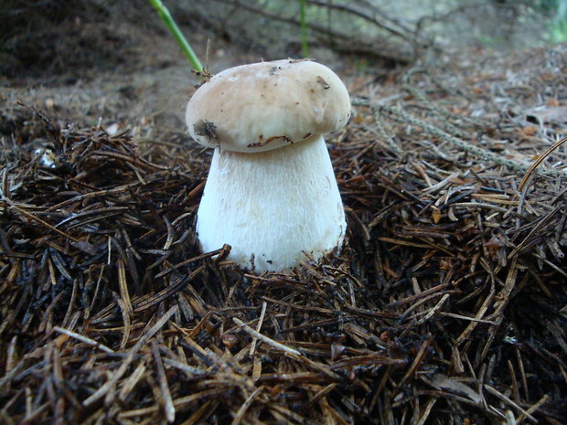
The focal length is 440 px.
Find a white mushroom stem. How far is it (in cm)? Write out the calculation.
Pixel: (272, 206)
Edge pixels: (198, 217), (339, 195)
Size in the image = √((339 − 198)² + (217 − 195)²) = 143 px
Real size ≈ 4.3 cm
Distance from the camera = focal length × real size ÷ size in the image = 440 × 4.3 ÷ 143 = 13.2 cm
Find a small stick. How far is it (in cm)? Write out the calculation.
Pixel: (265, 337)
Edge pixels: (232, 319), (300, 355)
Size in the image = √((300 − 232)² + (355 − 319)²) = 77 px
Real size ≈ 2.0 cm
Distance from the camera = focal length × real size ÷ size in the image = 440 × 2.0 ÷ 77 = 11.4 cm
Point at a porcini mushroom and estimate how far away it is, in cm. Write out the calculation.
Pixel: (270, 162)
Edge pixels: (270, 63), (270, 270)
Size in the image = 270 − 63 = 207 px
Real size ≈ 6.1 cm
Distance from the camera = focal length × real size ÷ size in the image = 440 × 6.1 ÷ 207 = 13.0 cm
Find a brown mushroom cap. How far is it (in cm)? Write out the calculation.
Pixel: (268, 105)
Edge pixels: (186, 118), (347, 94)
Size in the image = √((347 − 186)² + (118 − 94)²) = 163 px
Real size ≈ 4.3 cm
Distance from the camera = focal length × real size ÷ size in the image = 440 × 4.3 ÷ 163 = 11.6 cm
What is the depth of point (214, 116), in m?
0.115
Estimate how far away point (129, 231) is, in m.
0.141
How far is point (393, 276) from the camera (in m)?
0.141
